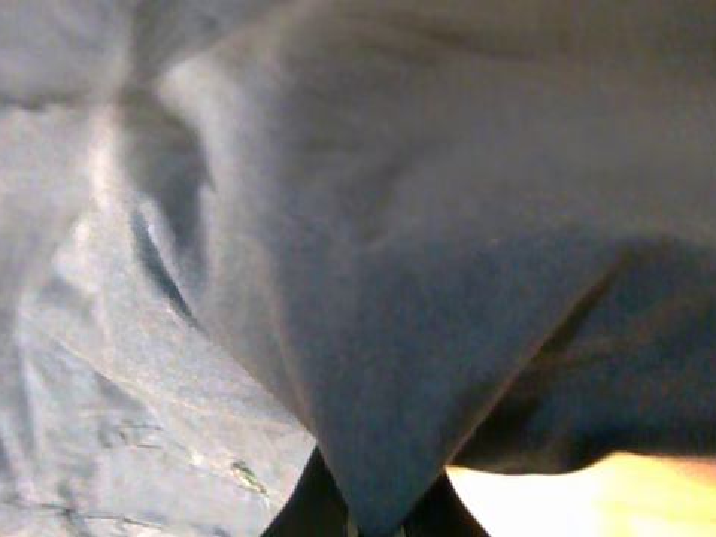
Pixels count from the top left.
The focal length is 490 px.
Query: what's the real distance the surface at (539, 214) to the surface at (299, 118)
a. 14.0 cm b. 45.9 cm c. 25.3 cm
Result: a
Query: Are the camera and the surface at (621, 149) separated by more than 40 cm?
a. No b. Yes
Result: a
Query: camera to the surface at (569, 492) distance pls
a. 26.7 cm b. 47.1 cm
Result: a
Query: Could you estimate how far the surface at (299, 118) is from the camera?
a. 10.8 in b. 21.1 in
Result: a
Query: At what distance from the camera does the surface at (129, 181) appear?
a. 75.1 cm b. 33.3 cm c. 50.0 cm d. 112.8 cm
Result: b
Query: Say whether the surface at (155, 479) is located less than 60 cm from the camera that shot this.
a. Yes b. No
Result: a
